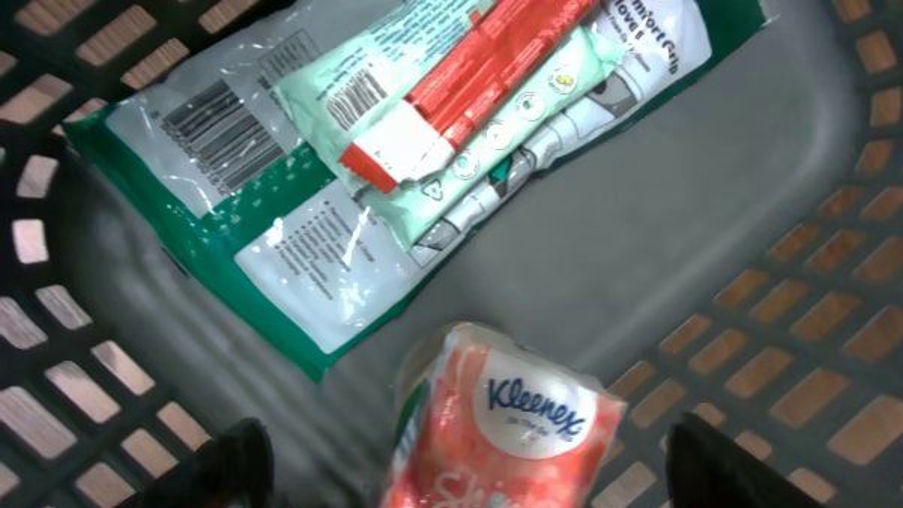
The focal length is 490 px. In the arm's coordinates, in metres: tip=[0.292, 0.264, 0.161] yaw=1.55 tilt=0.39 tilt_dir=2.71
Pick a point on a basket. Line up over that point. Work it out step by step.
Basket: pixel (748, 295)
Spot straight below the gripper: (452, 367)
Error right in the picture ≈ 0.151 m
Error up in the picture ≈ 0.009 m
Picture right, in the arm's axes = (cos(yaw), sin(yaw)) = (cos(1.55), sin(1.55)) = (0.021, 1.000)
Picture up, in the arm's axes = (-sin(yaw), cos(yaw)) = (-1.000, 0.021)
Move = error right × picture right + error up × picture up = 0.151 × (0.021, 1.000) + 0.009 × (-1.000, 0.021) = (-0.006, 0.151) m
Goal = tip + move = (0.292, 0.264) + (-0.006, 0.151) = (0.286, 0.415) m
Distance to move = √((-0.006)² + 0.151²) = 0.151 m
Lined up to begin with (within 0.02 m)? 0.151 ≥ 0.02, so no
